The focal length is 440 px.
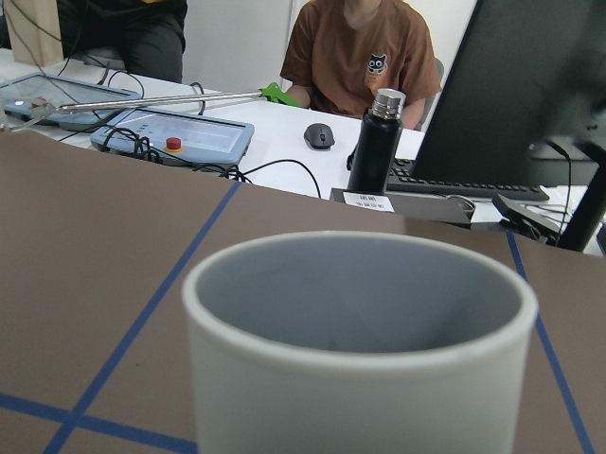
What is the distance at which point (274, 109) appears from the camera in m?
1.250

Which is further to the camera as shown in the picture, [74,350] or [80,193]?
[80,193]

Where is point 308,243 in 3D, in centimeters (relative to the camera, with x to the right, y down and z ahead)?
(0.1, 0.5, 13.2)

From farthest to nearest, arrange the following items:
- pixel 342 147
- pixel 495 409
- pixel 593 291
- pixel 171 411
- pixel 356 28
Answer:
1. pixel 356 28
2. pixel 342 147
3. pixel 593 291
4. pixel 171 411
5. pixel 495 409

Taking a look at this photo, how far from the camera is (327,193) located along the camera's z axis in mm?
876

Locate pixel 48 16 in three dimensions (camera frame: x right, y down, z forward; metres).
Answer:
(-0.727, -0.596, 1.240)

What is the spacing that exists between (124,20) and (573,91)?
1452 millimetres

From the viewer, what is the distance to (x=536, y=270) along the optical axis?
56.9 cm

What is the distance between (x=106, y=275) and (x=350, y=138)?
2.690 feet

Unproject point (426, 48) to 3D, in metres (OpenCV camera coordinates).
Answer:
(0.411, -0.595, 1.470)

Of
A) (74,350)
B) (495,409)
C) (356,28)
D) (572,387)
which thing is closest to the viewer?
(495,409)

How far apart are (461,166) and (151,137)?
24.14 inches

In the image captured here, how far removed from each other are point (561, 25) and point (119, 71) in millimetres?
1201

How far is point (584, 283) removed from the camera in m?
0.562

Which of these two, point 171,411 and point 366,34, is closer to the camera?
point 171,411

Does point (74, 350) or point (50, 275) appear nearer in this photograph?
point (74, 350)

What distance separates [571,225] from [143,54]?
133.8 cm

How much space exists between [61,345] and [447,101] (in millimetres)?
535

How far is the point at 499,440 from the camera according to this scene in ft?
0.298

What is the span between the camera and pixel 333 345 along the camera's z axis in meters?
0.140

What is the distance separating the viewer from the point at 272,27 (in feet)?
7.754

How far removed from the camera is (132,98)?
41.89 inches

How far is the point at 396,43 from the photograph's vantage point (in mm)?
1465
